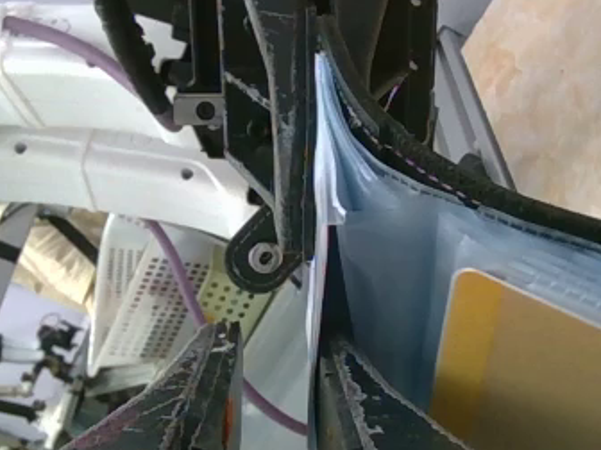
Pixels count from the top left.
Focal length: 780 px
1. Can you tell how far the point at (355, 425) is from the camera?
9.3 cm
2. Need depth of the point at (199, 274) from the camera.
92.1 cm
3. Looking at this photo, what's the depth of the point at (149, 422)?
9.3 cm
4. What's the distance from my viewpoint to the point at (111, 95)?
37.8 cm
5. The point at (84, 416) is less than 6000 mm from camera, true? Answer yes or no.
Yes
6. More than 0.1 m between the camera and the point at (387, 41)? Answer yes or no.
Yes
